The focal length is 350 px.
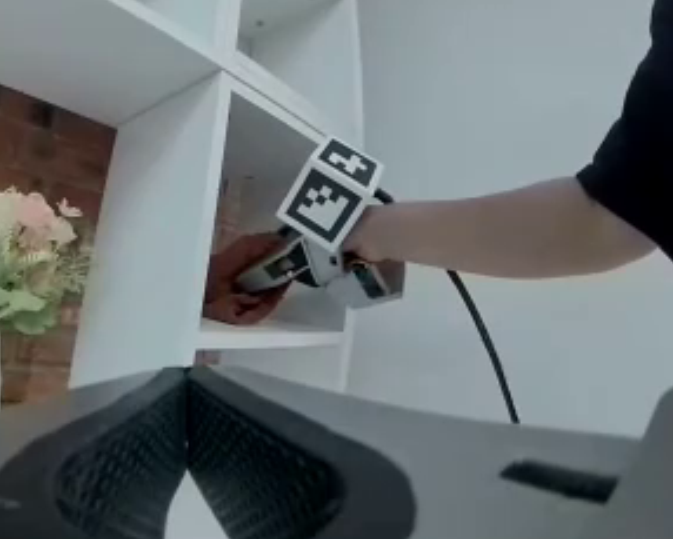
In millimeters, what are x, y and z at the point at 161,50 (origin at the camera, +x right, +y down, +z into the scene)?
(-146, -200, 257)

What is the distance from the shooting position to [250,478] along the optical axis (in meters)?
0.087

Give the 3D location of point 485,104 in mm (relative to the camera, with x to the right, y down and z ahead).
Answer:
(356, -345, 791)

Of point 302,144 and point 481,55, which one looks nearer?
point 302,144

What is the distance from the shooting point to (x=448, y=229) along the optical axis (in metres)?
0.322

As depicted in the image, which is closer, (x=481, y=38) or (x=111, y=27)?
(x=111, y=27)

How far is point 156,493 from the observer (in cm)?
9.0

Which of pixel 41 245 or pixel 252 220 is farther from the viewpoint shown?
pixel 252 220

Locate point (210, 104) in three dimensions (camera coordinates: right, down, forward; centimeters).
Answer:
(-11.1, -15.7, 30.1)

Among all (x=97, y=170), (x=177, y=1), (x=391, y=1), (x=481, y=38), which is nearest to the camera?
(x=177, y=1)

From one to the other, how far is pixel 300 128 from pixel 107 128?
1.094ft

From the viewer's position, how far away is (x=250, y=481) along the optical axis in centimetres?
8.8

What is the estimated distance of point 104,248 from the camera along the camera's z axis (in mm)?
373

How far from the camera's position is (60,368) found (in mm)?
430

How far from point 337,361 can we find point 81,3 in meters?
0.515

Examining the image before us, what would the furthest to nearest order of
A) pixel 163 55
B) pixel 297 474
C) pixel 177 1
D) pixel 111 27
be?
pixel 177 1
pixel 163 55
pixel 111 27
pixel 297 474

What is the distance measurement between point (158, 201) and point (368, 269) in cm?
22.6

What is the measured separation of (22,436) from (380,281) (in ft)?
1.165

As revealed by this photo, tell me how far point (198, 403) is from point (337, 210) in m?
0.249

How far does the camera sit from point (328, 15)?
0.579 meters

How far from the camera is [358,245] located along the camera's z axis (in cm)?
36.7

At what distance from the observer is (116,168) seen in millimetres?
387

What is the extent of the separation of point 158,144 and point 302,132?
0.173m
